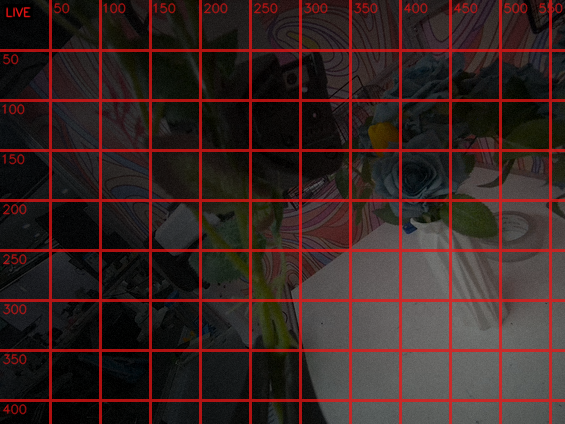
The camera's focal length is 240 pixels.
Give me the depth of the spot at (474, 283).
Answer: Around 39.6 cm
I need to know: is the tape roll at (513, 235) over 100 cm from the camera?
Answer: No
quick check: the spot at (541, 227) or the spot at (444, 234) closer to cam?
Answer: The spot at (444, 234)
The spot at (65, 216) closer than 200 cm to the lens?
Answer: Yes
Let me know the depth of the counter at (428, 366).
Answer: Around 44.3 cm
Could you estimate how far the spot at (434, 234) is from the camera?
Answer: Around 38.2 cm
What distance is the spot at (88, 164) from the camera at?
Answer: Around 68.2 cm
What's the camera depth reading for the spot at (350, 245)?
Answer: Around 88.2 cm
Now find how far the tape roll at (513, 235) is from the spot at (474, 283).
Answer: Around 19.7 cm
